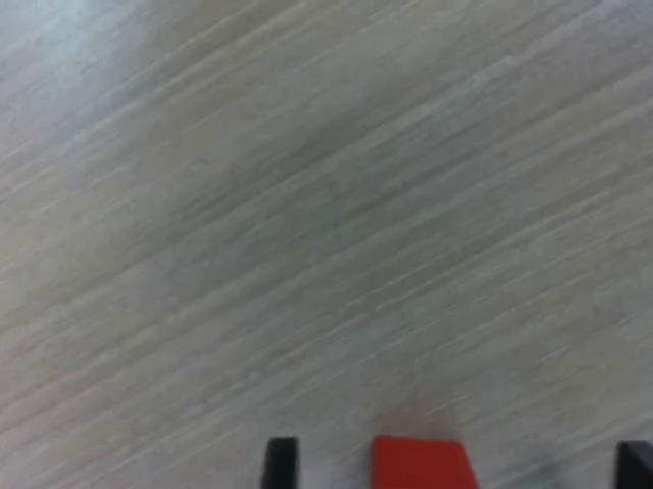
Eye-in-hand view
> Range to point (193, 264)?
The depth is 171 mm.
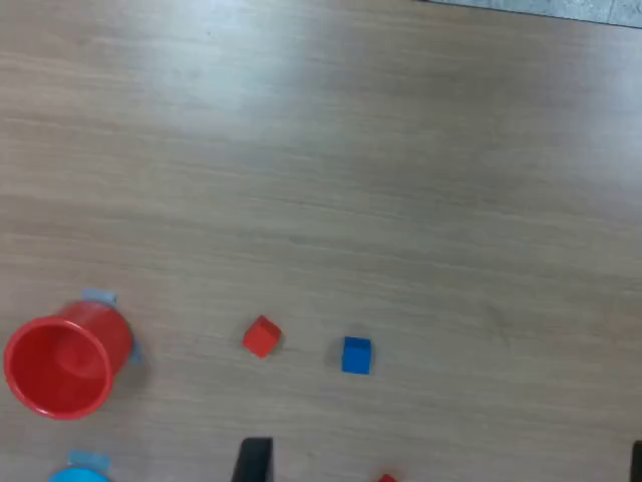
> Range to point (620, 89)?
The depth is 525 mm.
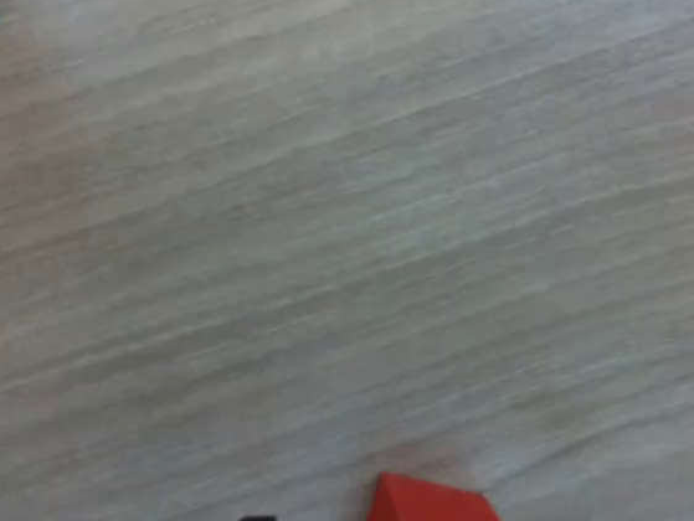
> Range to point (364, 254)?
The depth is 161 mm.
